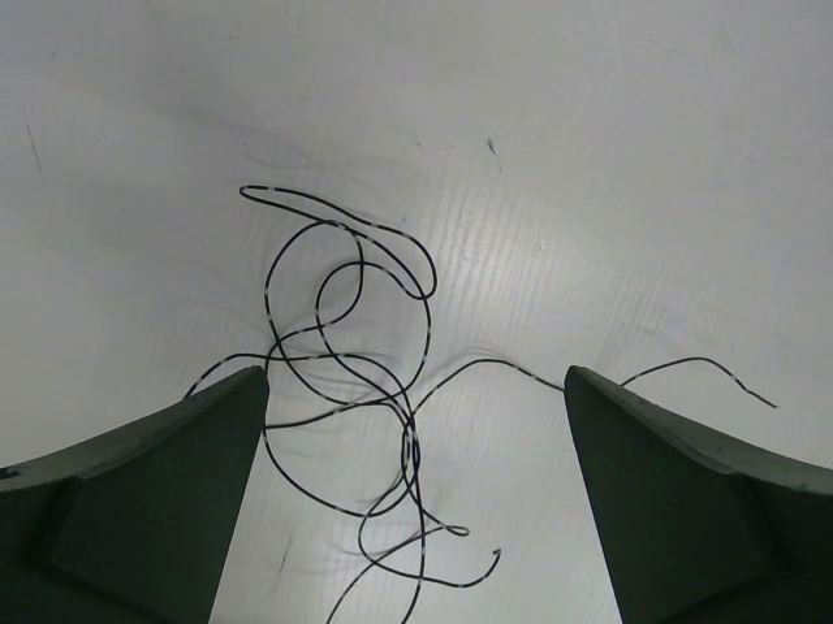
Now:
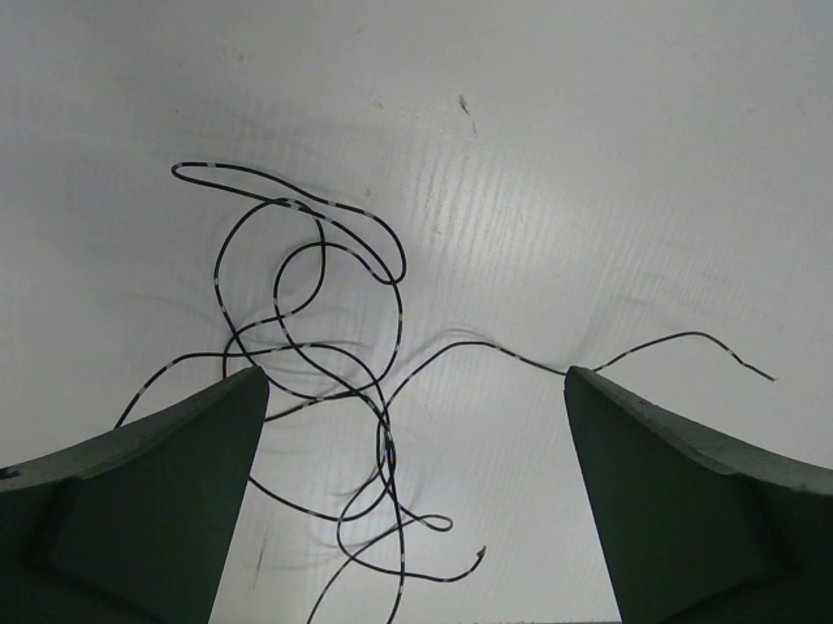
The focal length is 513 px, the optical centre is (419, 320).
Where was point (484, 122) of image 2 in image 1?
[509, 162]
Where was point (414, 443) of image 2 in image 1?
[435, 455]
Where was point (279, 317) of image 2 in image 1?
[319, 327]
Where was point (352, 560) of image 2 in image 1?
[373, 565]
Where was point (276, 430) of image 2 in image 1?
[307, 434]
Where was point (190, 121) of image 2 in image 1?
[256, 152]
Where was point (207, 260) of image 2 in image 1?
[260, 273]
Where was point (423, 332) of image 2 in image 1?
[448, 348]
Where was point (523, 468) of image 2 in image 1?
[537, 486]
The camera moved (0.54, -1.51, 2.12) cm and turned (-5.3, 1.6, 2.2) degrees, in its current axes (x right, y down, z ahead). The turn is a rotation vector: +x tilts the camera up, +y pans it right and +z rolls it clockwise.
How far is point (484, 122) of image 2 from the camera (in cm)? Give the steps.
In image 1: (509, 162)
Lens distortion: small
Corrected for the turn = (509, 162) rotated by (5.3, -1.6, -2.2) degrees = (490, 106)
Disparity in y = 106 − 122 = -16 px
Pixels from centre = 106 − 320 = -214 px
Depth = (focal length × move down − pixels from centre × move ahead) ÷ disparity = (513 × (-1.51) − (-214) × 2.12) ÷ (-16) = (-774.63 − (-453.68)) ÷ (-16) = -320.95 ÷ (-16) = 20.1 cm
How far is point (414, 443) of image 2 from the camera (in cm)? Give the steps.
In image 1: (435, 455)
Lens distortion: small
Corrected for the turn = (435, 455) rotated by (5.3, -1.6, -2.2) degrees = (425, 405)
Disparity in y = 405 − 443 = -38 px
Pixels from centre = 405 − 320 = 85 px
Depth = (focal length × move down − pixels from centre × move ahead) ÷ disparity = (513 × (-1.51) − 85 × 2.12) ÷ (-38) = (-774.63 − 180.2) ÷ (-38) = -954.83 ÷ (-38) = 25.1 cm
